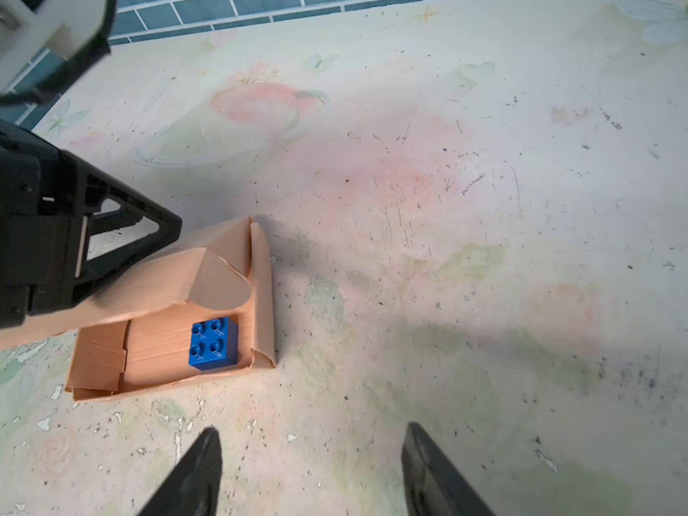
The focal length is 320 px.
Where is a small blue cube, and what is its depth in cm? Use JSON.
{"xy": [213, 343], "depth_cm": 24.4}
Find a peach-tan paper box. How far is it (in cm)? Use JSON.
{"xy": [150, 355], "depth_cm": 27.8}
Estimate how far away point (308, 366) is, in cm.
23.9
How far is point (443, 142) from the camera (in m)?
0.307
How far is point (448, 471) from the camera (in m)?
0.074
